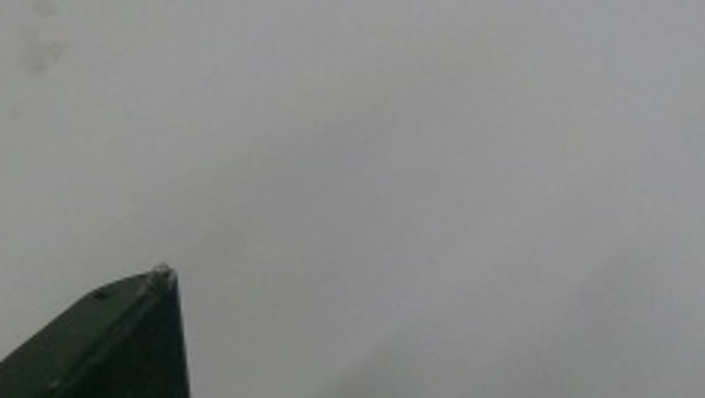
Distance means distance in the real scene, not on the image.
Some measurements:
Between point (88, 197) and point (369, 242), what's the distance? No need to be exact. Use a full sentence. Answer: The Euclidean distance from point (88, 197) to point (369, 242) measures 7 centimetres.
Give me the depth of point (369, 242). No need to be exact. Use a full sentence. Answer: Point (369, 242) has a depth from the camera of 15 centimetres.
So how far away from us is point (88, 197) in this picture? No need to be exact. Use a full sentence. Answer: From the lens, point (88, 197) is about 17 centimetres away.
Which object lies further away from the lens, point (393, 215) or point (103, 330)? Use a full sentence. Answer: Seen from the camera, of point (393, 215) and point (103, 330) the further one is point (393, 215).
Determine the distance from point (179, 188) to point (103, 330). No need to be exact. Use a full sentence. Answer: The distance from point (179, 188) to point (103, 330) is 9 centimetres.
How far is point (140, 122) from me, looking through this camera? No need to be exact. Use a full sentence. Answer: Point (140, 122) has a depth from the camera of 18 centimetres.
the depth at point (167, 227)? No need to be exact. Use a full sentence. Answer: The photo places point (167, 227) at a depth of 16 centimetres.
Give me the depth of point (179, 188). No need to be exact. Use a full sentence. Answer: Looking through the camera, point (179, 188) is about 17 centimetres away.
